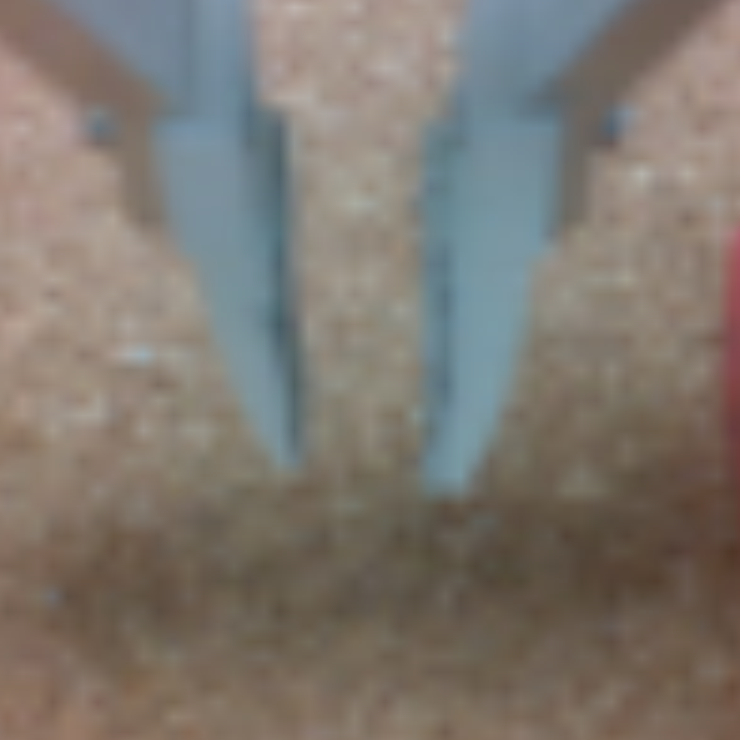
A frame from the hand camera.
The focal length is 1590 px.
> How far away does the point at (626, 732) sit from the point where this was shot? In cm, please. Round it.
~19 centimeters
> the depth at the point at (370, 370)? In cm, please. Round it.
~23 centimeters
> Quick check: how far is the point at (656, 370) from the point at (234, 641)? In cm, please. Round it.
~7 centimeters
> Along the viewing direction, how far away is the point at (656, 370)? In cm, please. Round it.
~22 centimeters
